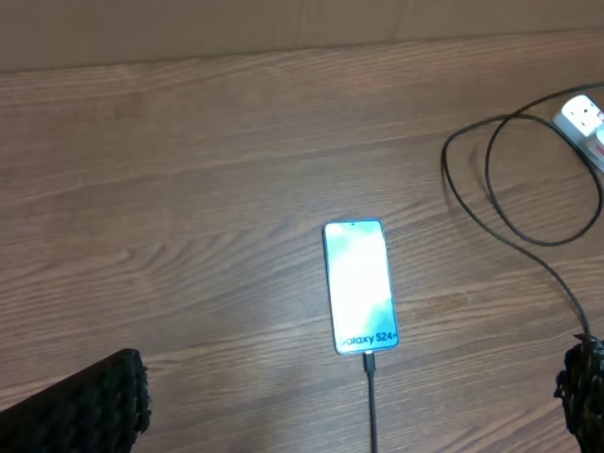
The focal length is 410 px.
Operator: How much do the fingers need to go left or right to get in line with the phone @ (360, 287)?
Robot: 2.0 cm to the right
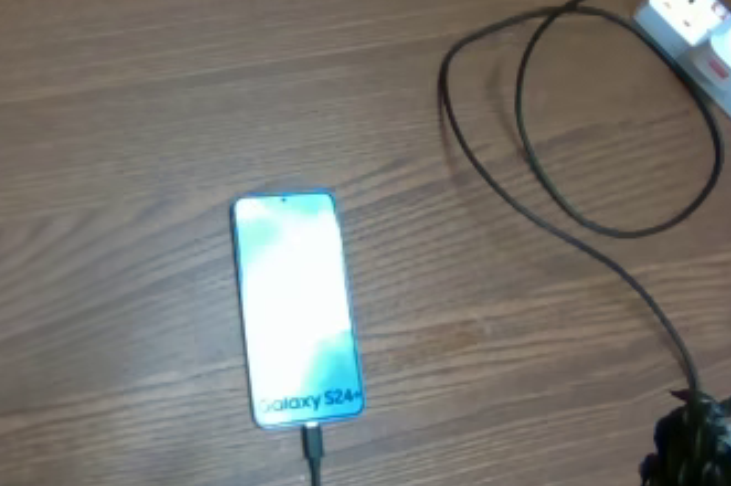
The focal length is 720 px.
Operator: How much do the fingers need to go left or right to get in line with the phone @ (292, 275)?
Robot: 1.7 cm to the right
